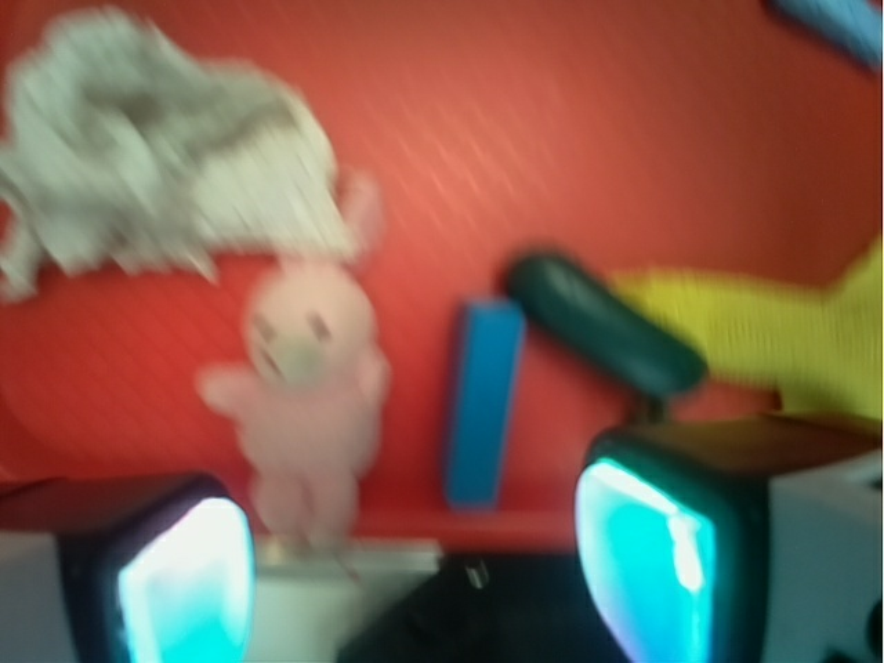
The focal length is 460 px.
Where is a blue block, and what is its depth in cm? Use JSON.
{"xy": [492, 325], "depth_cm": 14.4}
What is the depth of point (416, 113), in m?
0.148
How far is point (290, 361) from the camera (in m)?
0.129
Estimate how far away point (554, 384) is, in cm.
16.2
